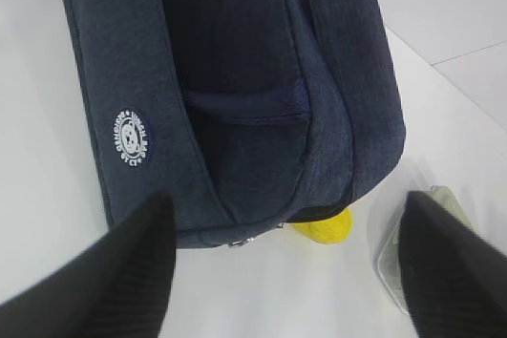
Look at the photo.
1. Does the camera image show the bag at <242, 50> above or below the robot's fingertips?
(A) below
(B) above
B
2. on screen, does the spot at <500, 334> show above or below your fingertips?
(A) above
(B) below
B
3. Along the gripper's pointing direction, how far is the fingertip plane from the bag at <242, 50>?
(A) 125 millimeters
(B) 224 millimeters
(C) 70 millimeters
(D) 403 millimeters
A
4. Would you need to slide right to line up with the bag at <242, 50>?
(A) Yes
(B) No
B
